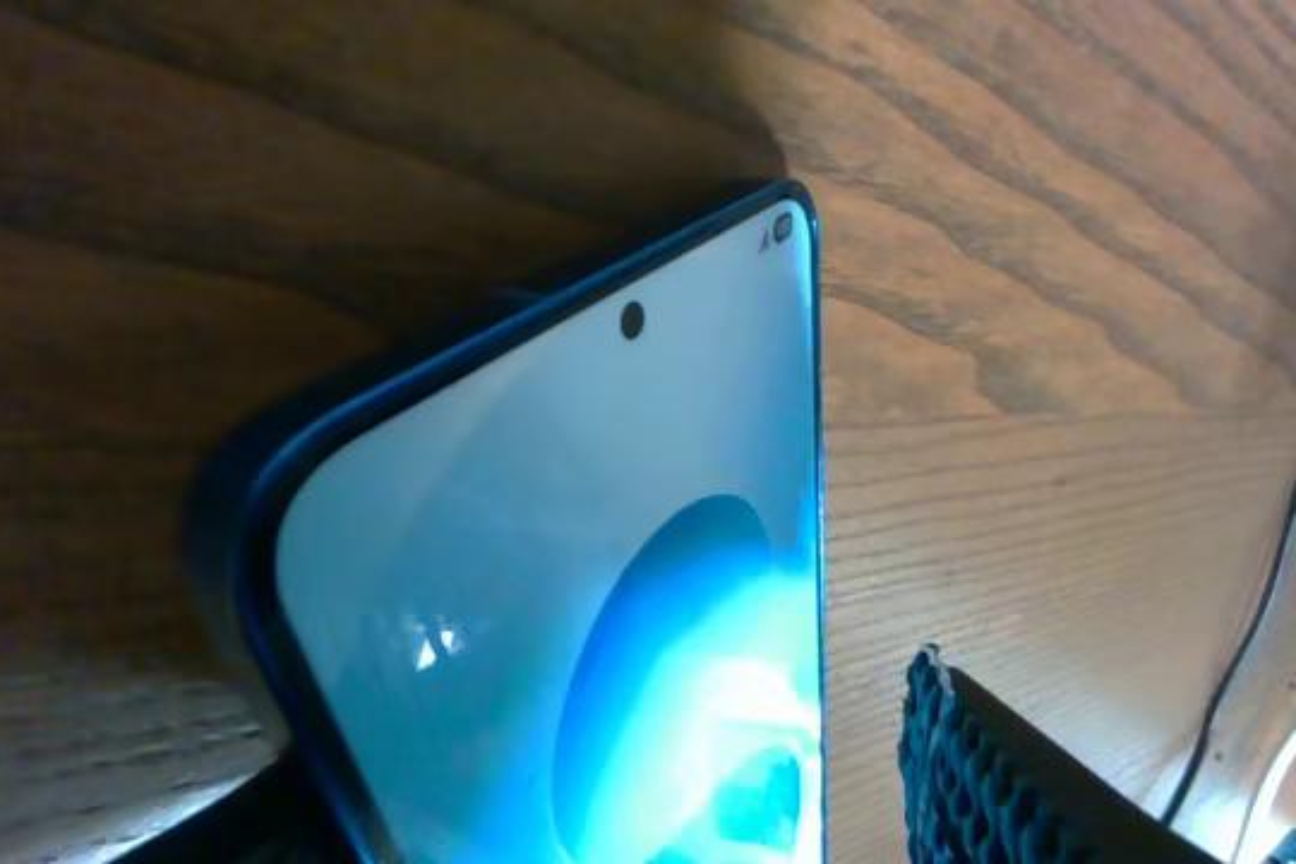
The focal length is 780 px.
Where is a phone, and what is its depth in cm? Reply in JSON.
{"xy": [502, 529], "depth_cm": 7.0}
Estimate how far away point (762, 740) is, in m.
0.111
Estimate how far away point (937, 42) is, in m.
0.105
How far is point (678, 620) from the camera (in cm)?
9.1
